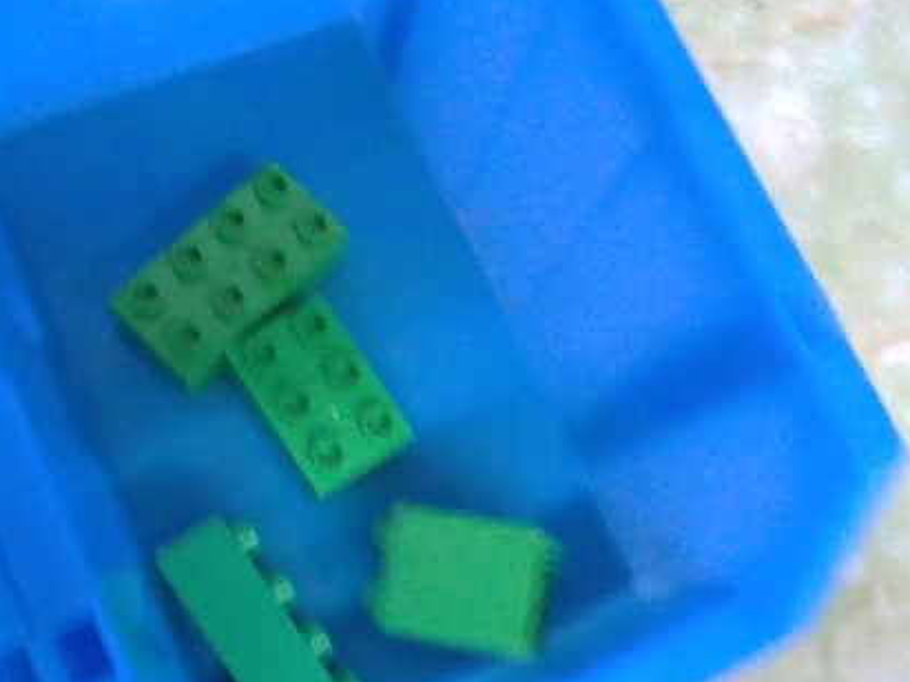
### Does a rightward nudge carry the green studded plastic brick located at (269, 242) toward the centre or away from the centre of the image?
toward the centre

### Bucketing x into two bins where bin 0 is the left half, which does the green studded plastic brick located at (269, 242) fall in, column 1 or column 0?
column 0

